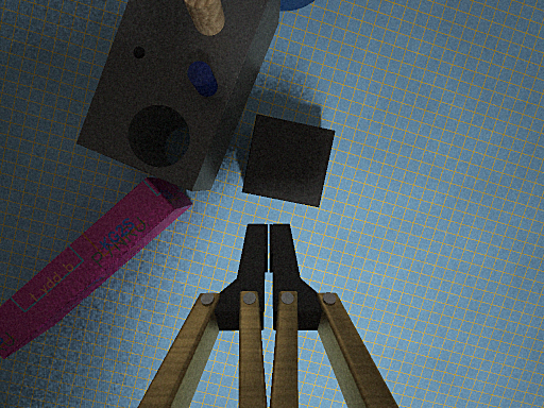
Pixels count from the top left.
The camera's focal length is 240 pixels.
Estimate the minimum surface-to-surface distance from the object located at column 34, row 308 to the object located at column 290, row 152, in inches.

2 inches

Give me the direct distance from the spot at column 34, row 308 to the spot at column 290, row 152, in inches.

9 inches

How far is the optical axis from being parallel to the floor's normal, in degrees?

5°

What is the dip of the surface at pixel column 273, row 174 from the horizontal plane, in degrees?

0°

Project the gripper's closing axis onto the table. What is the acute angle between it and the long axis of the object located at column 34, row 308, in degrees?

41°

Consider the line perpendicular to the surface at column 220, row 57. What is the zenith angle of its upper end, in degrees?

0°

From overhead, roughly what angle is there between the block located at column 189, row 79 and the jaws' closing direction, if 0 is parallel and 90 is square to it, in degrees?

67°

